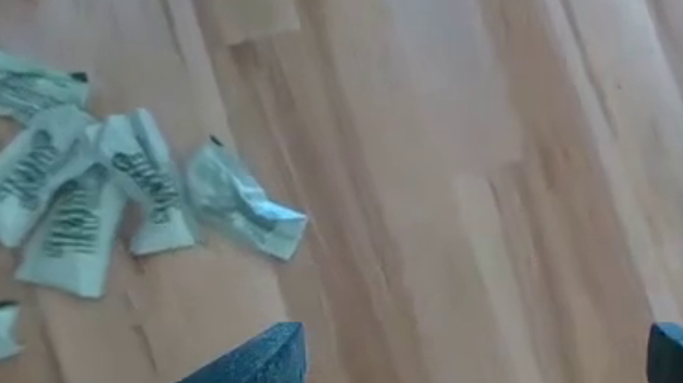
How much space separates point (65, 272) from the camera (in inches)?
9.87

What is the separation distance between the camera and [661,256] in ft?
0.905

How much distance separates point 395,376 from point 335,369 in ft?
0.085

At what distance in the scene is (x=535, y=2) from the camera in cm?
30.3

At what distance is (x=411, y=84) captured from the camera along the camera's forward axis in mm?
288

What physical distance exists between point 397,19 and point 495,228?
11.1cm

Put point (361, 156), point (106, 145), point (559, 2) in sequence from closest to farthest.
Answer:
point (106, 145)
point (361, 156)
point (559, 2)

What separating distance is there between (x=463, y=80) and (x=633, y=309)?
13.8 cm

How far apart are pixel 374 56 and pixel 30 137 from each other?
0.149 m

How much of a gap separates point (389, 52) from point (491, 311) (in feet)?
0.428

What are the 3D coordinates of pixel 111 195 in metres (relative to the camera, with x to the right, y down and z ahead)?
(-0.091, 0.002, 0.259)

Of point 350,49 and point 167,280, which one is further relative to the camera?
point 350,49

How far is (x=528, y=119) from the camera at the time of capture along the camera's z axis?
0.944 ft

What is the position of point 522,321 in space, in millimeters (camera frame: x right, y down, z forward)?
(83, 59, 264)

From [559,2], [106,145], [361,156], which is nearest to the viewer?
[106,145]

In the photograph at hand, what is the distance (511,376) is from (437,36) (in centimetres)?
16.5

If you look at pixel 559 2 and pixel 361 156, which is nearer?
pixel 361 156

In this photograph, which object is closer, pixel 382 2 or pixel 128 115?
pixel 128 115

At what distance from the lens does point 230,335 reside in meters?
0.255

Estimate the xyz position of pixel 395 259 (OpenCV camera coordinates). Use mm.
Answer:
(25, 31, 267)

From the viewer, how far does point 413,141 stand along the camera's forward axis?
28.1 cm

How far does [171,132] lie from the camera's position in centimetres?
27.4

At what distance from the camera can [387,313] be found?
26.1 centimetres
